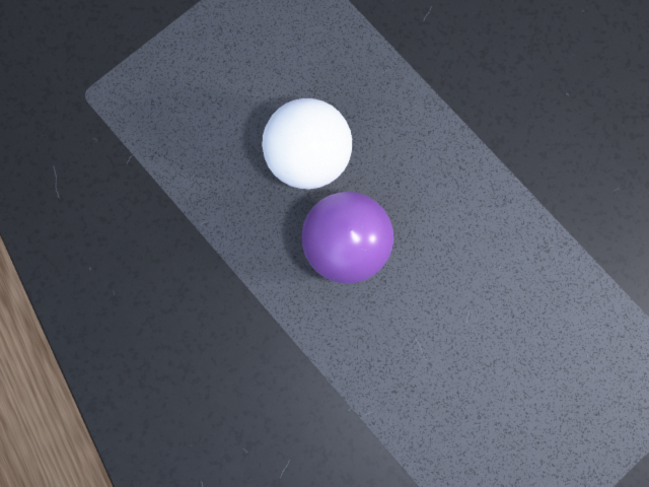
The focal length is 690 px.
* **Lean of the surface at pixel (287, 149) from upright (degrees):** 55°
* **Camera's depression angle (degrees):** 80°
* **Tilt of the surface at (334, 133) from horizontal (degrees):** 36°
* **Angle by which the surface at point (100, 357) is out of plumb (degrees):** 90°
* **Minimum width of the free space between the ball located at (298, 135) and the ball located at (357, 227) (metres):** 0.010m
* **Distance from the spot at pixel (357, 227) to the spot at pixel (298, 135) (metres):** 0.077m
